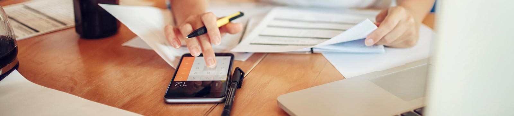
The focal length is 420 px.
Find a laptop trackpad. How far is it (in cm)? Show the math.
Pixel: (404, 82)
Endpoints: (370, 81), (425, 80)
Span in pixels = √((425 - 370)² + (81 - 80)²) = 55 px
True span ≈ 7.3 cm
Distance = focal length × true span / span in pixels = 420 × 7.3 / 55 = 55.7 cm
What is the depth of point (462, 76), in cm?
35.9
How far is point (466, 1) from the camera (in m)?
0.33
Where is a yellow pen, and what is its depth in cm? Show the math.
Pixel: (217, 23)
Endpoints: (185, 37), (242, 13)
Span in pixels = √((242 - 185)² + (37 - 13)²) = 62 px
True span ≈ 10.2 cm
Distance = focal length × true span / span in pixels = 420 × 10.2 / 62 = 69.1 cm
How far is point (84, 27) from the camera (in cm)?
72.4
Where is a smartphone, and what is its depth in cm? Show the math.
Pixel: (200, 80)
Endpoints: (164, 95), (231, 67)
Span in pixels = √((231 - 164)² + (95 - 67)²) = 73 px
True span ≈ 9.7 cm
Distance = focal length × true span / span in pixels = 420 × 9.7 / 73 = 55.8 cm
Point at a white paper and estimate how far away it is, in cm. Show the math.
Pixel: (305, 31)
Endpoints: (231, 50), (375, 25)
Span in pixels = √((375 - 231)² + (50 - 25)²) = 146 px
True span ≈ 25.4 cm
Distance = focal length × true span / span in pixels = 420 × 25.4 / 146 = 73.1 cm
